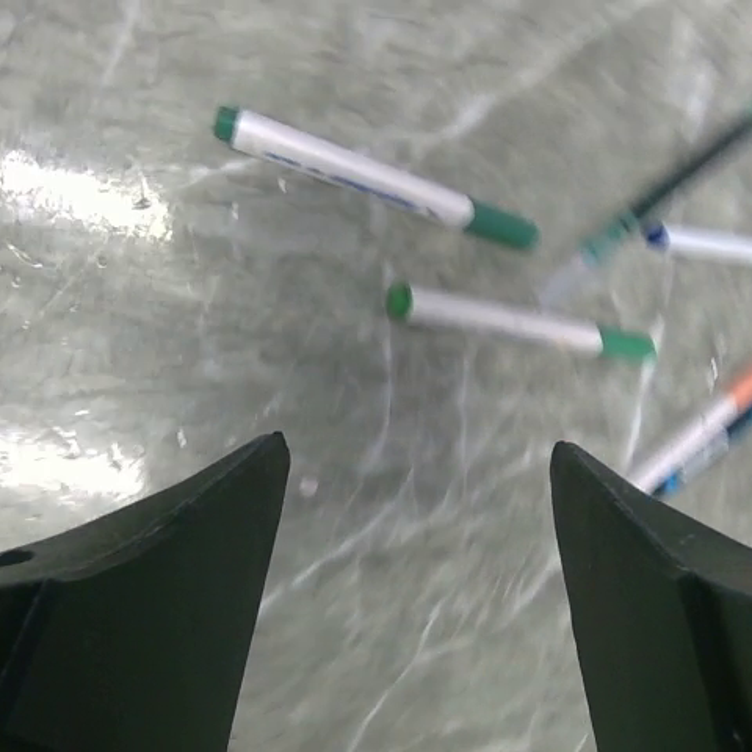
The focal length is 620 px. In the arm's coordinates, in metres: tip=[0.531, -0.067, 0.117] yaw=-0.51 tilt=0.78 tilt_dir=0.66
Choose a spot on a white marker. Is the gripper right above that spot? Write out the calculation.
White marker: at (248, 132)
Where the gripper would land: (339, 384)
Offset right in the image ≈ -0.031 m
Offset up in the image ≈ 0.089 m
Image right, in the arm's axes = (cos(yaw), sin(yaw)) = (cos(-0.51), sin(-0.51)) = (0.873, -0.488)
Image up, in the arm's axes = (-sin(yaw), cos(yaw)) = (0.488, 0.873)
Move = offset right * image right + offset up * image up = -0.031 * (0.873, -0.488) + 0.089 * (0.488, 0.873) = (0.016, 0.093) m
Goal = tip + move = (0.531, -0.067) + (0.016, 0.093) = (0.547, 0.026) m
Distance to move = sqrt(0.016^2 + 0.093^2) = 0.094 m
Lined up (within 0.02 m)? 0.094 >= 0.02, so no
